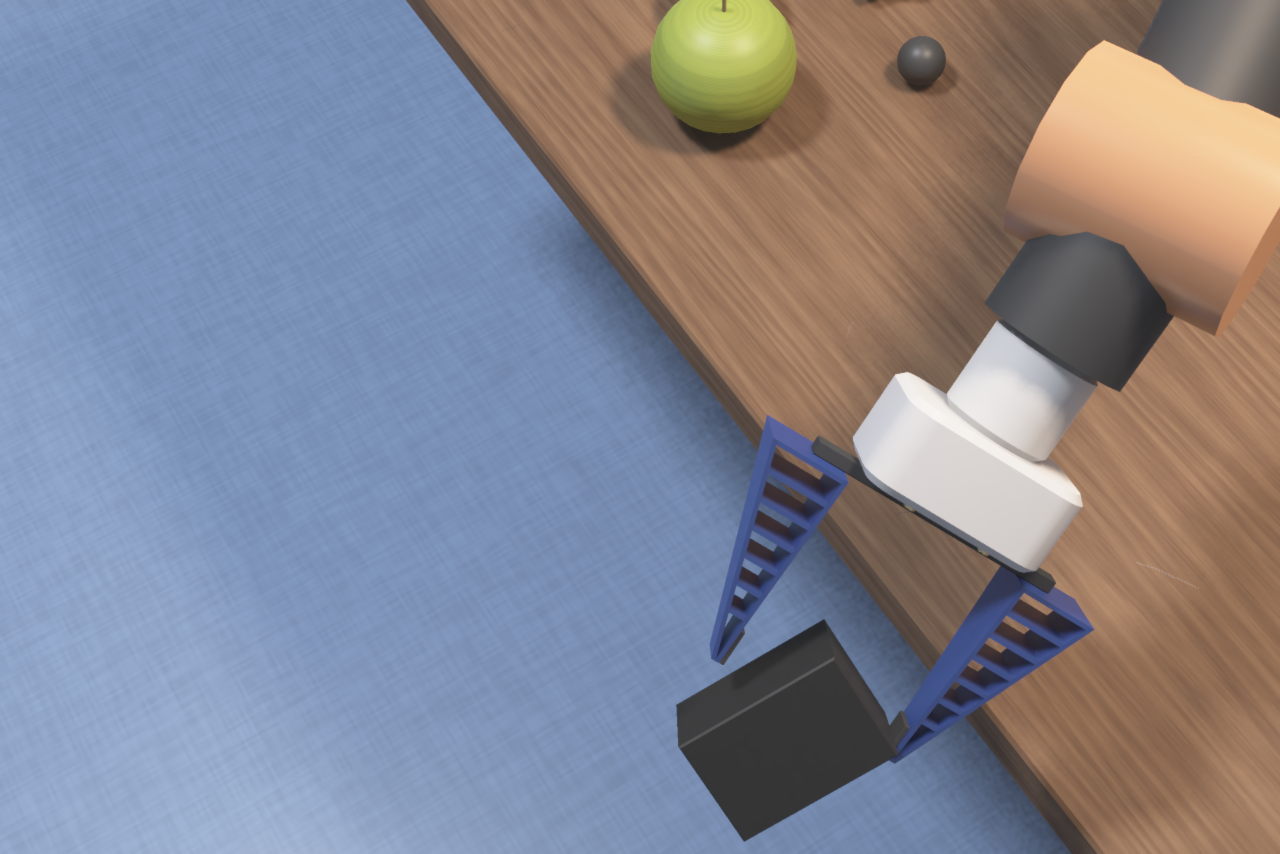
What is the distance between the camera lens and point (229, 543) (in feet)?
5.235

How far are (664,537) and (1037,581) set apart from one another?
910mm

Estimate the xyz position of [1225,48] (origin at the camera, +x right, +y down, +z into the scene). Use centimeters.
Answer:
(21.2, -13.7, 63.1)

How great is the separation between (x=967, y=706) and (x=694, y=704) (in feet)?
0.361

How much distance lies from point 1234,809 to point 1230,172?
31.0 centimetres

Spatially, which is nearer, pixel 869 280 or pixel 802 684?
pixel 802 684

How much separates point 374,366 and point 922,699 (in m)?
1.071

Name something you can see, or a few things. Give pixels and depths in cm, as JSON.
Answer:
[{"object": "box", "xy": [784, 731], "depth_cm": 68.6}]

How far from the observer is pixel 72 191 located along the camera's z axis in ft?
5.983

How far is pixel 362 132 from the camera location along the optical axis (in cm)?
185.4

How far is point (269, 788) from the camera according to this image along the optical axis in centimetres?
147.0

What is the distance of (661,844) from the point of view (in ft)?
4.703

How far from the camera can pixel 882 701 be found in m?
1.494

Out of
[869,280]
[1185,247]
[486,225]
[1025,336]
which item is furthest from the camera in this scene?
[486,225]

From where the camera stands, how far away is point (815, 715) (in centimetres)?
68.4

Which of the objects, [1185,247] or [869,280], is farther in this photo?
[869,280]

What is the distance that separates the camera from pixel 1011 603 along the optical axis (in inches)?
26.61

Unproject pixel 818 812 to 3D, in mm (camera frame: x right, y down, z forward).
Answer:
(148, 319, 1444)
